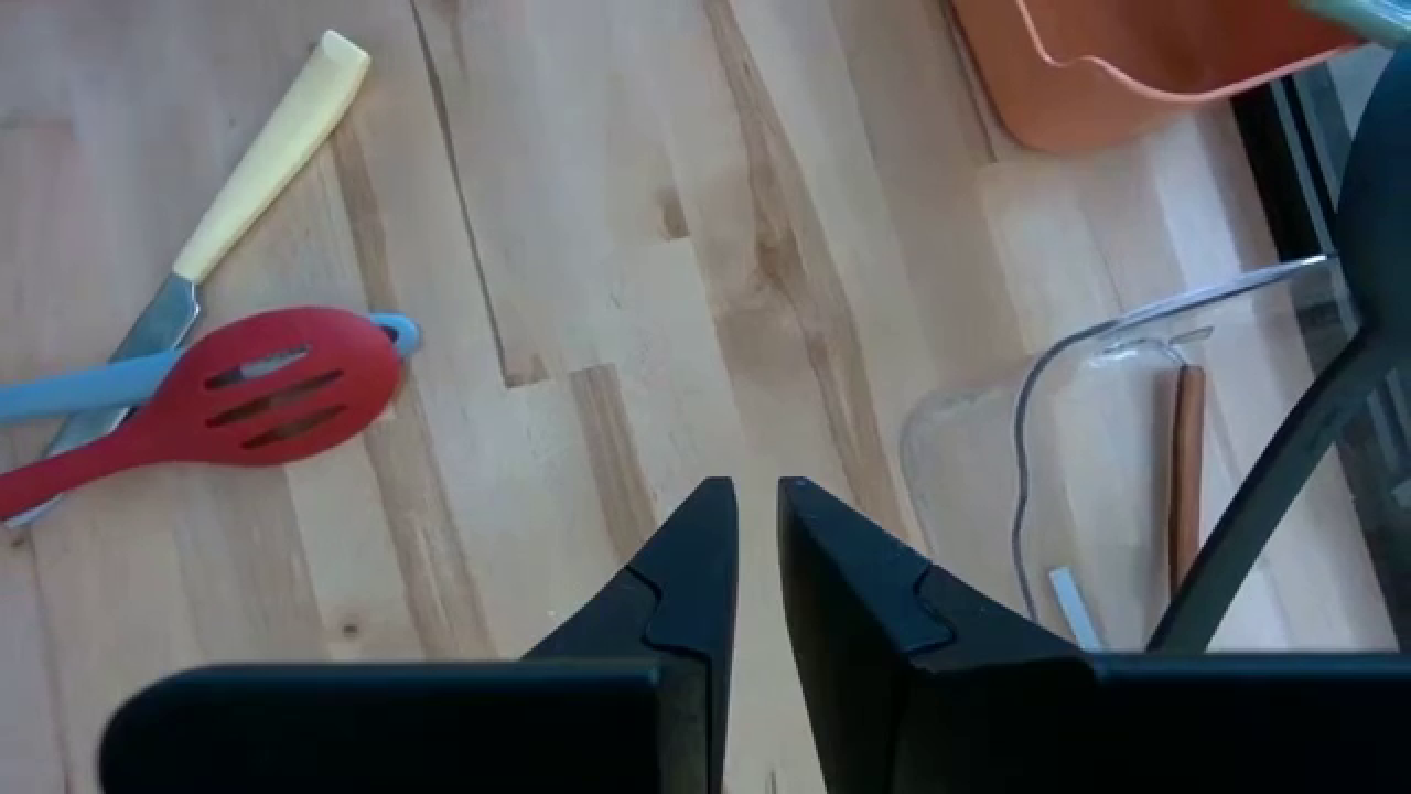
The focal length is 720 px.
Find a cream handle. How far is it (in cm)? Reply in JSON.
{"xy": [320, 95], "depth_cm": 27.5}
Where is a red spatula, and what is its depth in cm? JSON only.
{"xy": [232, 417], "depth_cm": 25.2}
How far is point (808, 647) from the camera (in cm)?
9.1
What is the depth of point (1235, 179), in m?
0.338
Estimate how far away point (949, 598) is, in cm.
7.0
